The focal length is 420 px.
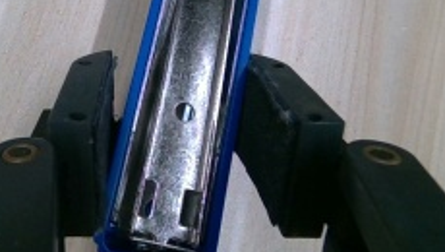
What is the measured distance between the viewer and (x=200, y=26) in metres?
0.094

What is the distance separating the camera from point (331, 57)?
14.5 cm

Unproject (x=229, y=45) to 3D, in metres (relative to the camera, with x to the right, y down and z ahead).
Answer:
(0.001, -0.018, 0.095)

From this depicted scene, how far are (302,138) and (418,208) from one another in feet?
0.065

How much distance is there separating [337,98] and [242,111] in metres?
0.058

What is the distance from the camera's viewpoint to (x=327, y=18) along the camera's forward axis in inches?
5.78

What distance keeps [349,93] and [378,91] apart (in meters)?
0.011

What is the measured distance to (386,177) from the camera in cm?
7.3

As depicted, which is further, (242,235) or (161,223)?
(242,235)

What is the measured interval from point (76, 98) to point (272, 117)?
3.8cm

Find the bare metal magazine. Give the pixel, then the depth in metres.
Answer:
(185, 138), 0.089 metres

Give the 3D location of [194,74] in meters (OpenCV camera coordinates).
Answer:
(-0.006, -0.011, 0.092)

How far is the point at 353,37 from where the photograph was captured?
0.149m

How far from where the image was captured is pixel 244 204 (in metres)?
0.130

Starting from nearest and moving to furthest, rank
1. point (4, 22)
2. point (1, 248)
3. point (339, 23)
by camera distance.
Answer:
point (1, 248), point (4, 22), point (339, 23)

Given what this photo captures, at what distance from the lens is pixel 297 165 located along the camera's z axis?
79 millimetres

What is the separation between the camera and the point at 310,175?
8.1 centimetres

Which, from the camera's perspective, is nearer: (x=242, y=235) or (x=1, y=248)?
(x=1, y=248)
